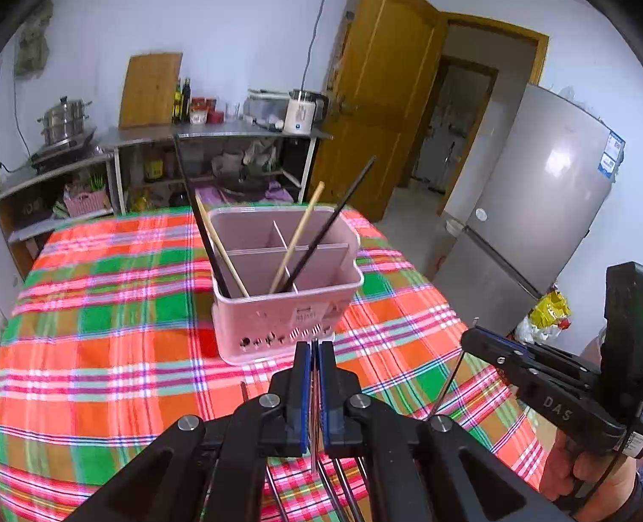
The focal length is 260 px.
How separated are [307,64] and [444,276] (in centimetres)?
157.5

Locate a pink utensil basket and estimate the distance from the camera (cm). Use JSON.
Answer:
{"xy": [285, 311], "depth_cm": 24.3}

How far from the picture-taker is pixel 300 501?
166 mm

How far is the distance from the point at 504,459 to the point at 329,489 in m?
0.253

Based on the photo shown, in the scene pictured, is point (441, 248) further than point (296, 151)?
Yes

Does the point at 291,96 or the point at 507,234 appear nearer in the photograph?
the point at 507,234

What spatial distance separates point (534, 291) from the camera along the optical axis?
32.15 inches

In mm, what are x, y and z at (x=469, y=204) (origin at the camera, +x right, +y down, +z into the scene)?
(1679, -673, 2591)

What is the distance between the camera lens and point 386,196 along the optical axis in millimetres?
2173

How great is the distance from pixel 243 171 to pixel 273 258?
139.9cm

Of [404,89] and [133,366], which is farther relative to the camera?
[404,89]

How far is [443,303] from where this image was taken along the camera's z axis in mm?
431

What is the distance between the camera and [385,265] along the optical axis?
47.5 centimetres

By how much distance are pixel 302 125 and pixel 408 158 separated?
239.0 centimetres

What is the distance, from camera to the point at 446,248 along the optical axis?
89.44 inches

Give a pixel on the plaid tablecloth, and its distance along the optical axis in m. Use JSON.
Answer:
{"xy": [107, 358], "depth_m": 0.213}

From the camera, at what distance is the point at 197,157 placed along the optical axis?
4.331 ft

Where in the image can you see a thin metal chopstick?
(315, 435)

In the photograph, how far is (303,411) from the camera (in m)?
0.073

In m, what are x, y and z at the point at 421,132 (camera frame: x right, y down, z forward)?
(1.313, -1.718, 2.979)
